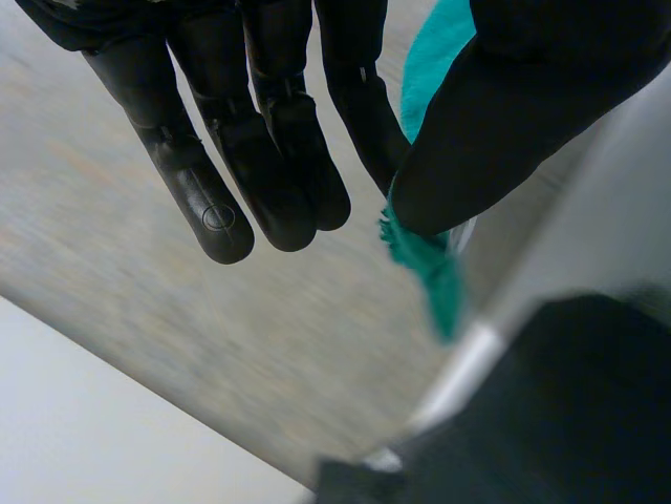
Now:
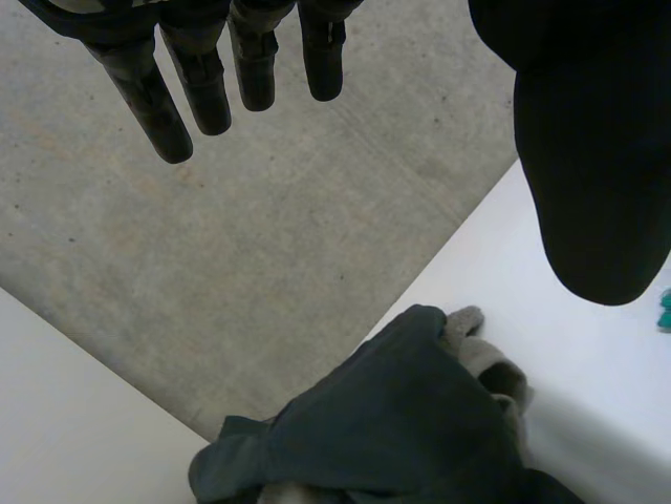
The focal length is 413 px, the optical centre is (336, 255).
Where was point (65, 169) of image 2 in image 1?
[108, 195]
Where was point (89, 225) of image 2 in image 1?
[140, 252]
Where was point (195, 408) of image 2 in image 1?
[280, 444]
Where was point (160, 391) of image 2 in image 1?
[240, 427]
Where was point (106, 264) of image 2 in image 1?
[163, 292]
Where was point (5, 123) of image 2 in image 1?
[43, 156]
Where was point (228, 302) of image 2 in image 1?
[300, 318]
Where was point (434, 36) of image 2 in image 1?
out of view
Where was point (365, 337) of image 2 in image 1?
[466, 339]
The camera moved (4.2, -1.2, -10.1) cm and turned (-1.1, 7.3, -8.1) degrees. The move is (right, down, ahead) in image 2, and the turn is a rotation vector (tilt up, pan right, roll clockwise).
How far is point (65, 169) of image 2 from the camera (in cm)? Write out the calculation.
Match in image 1: (108, 195)
Lens distortion: small
With the camera's turn undone = (108, 195) rotated by (1.1, -7.3, 8.1) degrees = (46, 143)
Disparity in y = 143 - 169 = -26 px
Pixels from centre = 143 - 255 = -112 px
Depth = (focal length * move down - pixels from centre * move ahead) / disparity = (413 * (-1.2) - (-112) * (-10.1)) / (-26) = (-495.6 - 1131.2) / (-26) = -1626.8 / (-26) = 62.6 cm
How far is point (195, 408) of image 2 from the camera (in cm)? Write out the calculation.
Match in image 1: (280, 444)
Lens distortion: small
With the camera's turn undone = (280, 444) rotated by (1.1, -7.3, 8.1) degrees = (200, 426)
Disparity in y = 426 - 408 = 18 px
Pixels from centre = 426 - 255 = 171 px
Depth = (focal length * move down - pixels from centre * move ahead) / disparity = (413 * (-1.2) - 171 * (-10.1)) / 18 = (-495.6 - (-1727.1)) / 18 = 1231.5 / 18 = 68.4 cm
